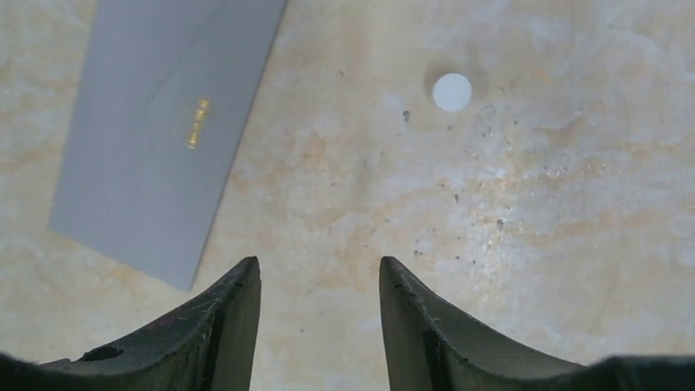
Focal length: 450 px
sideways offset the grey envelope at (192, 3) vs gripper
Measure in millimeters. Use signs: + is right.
-77
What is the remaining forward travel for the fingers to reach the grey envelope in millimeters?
180
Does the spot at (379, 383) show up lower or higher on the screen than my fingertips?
lower
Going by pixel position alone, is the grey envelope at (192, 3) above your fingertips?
yes
